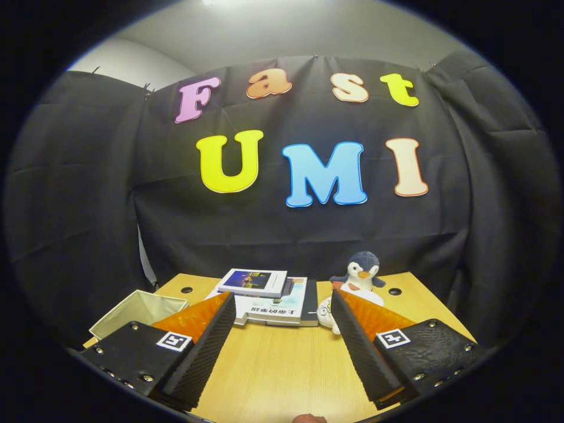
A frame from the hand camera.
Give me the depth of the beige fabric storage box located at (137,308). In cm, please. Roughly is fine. It's about 37cm away.
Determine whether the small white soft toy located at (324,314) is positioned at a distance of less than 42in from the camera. Yes
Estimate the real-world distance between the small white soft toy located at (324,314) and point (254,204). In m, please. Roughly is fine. The distance is about 0.60m.
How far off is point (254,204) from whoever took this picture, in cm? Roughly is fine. 86cm or so.
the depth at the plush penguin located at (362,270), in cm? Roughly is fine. I'd say 52cm.
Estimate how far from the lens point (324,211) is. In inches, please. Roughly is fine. The depth is 32in.
